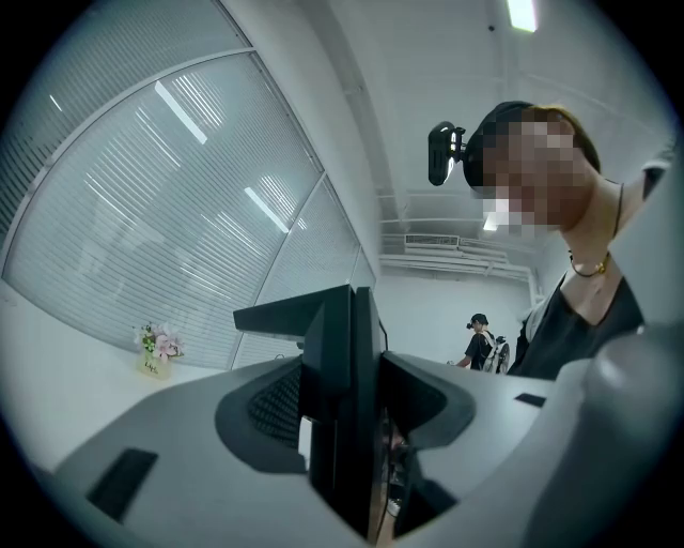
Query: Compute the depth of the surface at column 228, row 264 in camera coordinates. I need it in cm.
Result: About 67.5 centimetres from the camera.
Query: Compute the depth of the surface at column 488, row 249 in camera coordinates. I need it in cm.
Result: About 217.8 centimetres from the camera.
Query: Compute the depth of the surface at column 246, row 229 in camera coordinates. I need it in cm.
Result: About 74.0 centimetres from the camera.
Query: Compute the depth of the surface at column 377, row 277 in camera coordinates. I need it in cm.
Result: About 294.8 centimetres from the camera.
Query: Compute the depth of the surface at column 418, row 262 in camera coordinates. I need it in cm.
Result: About 264.7 centimetres from the camera.
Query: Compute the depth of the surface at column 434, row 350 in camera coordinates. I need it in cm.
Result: About 220.5 centimetres from the camera.
